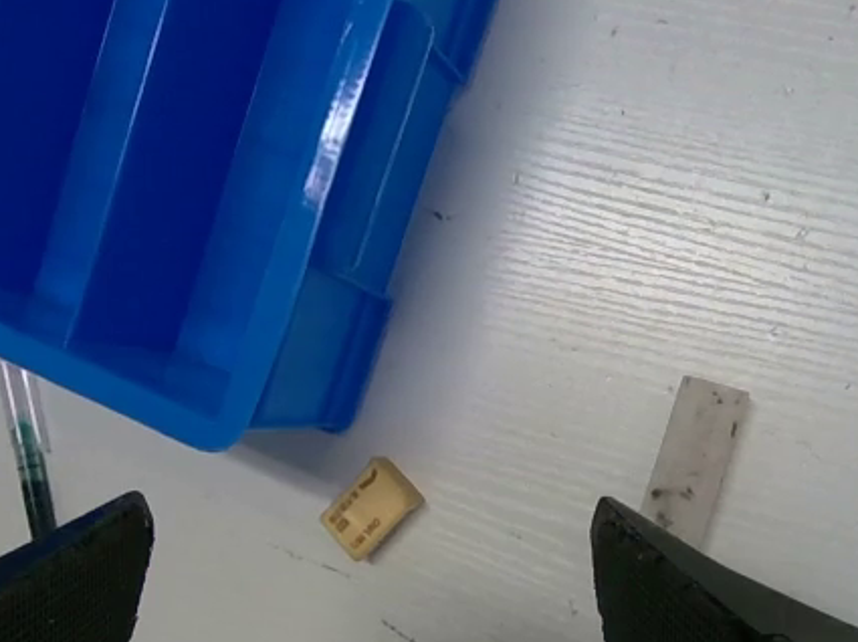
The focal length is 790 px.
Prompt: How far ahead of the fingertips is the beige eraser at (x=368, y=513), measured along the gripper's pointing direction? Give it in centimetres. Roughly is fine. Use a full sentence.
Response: Only counting the approach direction, the beige eraser at (x=368, y=513) is forward of the fingertip plane by 7cm.

